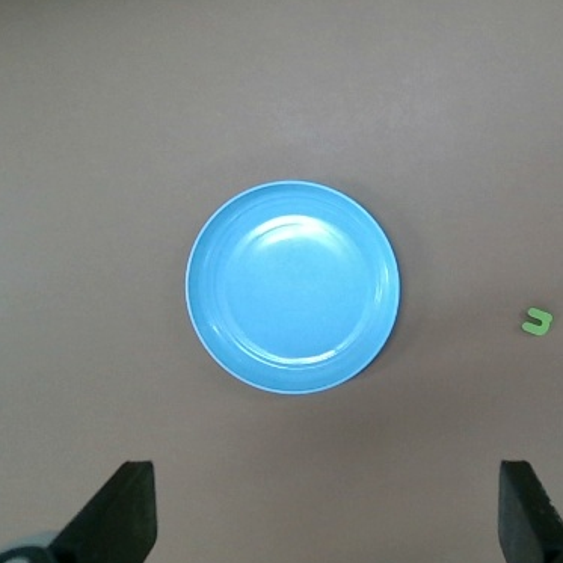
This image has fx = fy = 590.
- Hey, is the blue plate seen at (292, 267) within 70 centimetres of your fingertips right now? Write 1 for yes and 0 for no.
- 1
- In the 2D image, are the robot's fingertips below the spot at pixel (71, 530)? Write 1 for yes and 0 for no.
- 0
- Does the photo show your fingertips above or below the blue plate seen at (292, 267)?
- below
